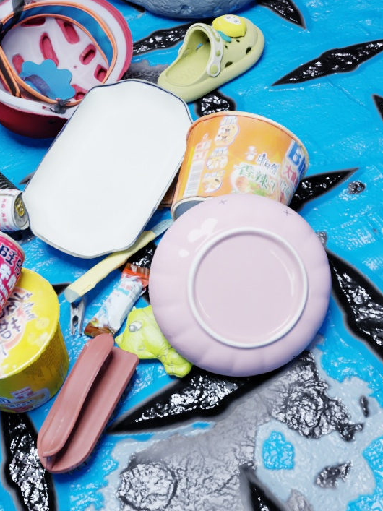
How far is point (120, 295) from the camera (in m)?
0.757
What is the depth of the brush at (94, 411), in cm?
67.5
